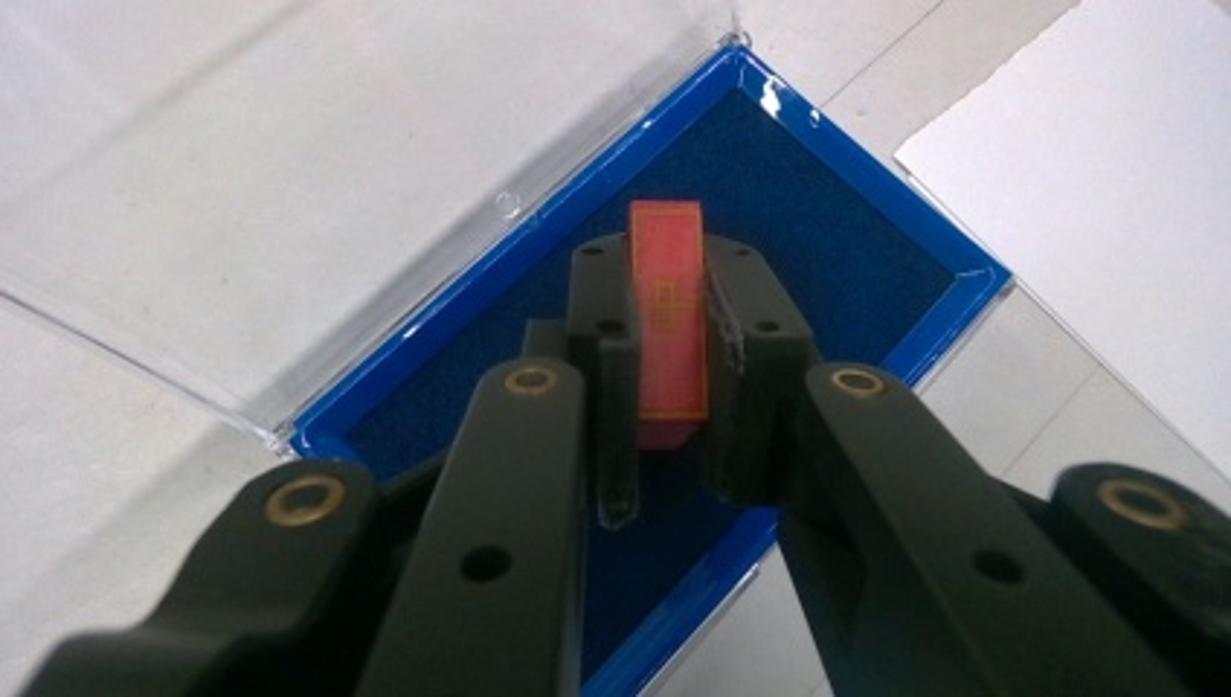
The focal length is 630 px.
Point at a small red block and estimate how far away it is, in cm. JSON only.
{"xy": [669, 326], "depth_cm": 10.4}
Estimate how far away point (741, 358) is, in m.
0.085
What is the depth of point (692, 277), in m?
0.106
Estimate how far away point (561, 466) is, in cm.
6.5
